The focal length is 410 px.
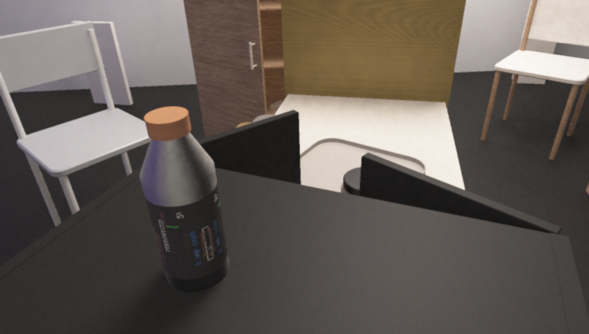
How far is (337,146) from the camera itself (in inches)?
43.57

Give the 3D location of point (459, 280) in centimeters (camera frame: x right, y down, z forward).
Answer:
(13.7, 9.4, 33.9)

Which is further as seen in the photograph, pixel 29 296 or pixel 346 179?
pixel 346 179

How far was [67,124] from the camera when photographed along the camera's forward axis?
1.773m

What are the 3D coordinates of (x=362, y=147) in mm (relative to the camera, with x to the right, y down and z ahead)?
(182, -53, 1089)

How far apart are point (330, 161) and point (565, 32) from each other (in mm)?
2083

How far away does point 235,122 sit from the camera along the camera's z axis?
6.669 ft

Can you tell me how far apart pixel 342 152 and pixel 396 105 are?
385 mm

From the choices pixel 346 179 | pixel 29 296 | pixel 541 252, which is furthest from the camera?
pixel 346 179

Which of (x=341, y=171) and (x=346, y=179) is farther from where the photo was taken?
(x=341, y=171)

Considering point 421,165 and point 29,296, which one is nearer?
point 29,296

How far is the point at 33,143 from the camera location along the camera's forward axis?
1619 millimetres

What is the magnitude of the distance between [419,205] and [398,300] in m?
0.189

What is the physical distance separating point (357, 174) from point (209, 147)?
26.6 cm

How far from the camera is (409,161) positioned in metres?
1.024

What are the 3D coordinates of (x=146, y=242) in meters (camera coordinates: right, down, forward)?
(-0.143, 0.072, 0.393)

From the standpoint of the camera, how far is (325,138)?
112.1 centimetres

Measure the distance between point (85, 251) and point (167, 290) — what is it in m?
0.103

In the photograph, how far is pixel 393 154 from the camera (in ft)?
3.434

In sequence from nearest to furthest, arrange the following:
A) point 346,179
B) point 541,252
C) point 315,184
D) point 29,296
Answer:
point 29,296
point 541,252
point 346,179
point 315,184

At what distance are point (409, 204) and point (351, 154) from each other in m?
0.573

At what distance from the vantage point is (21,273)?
1.192 feet

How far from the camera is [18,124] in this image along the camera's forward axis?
1630 millimetres
